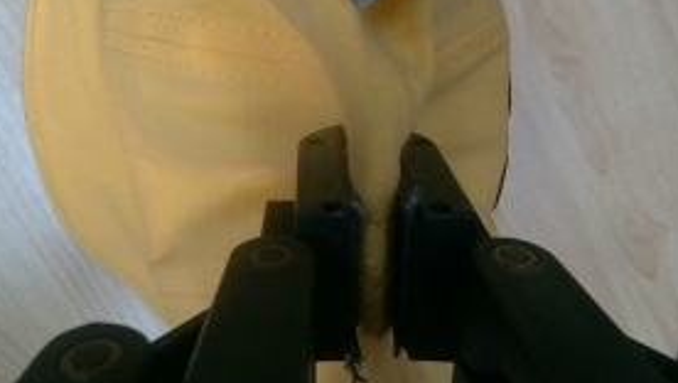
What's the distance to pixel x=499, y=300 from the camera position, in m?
0.066 m
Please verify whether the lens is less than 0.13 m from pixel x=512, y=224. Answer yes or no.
no
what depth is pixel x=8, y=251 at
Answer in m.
0.207 m
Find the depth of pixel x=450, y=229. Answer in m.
0.079 m
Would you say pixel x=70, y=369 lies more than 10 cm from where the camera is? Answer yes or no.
no
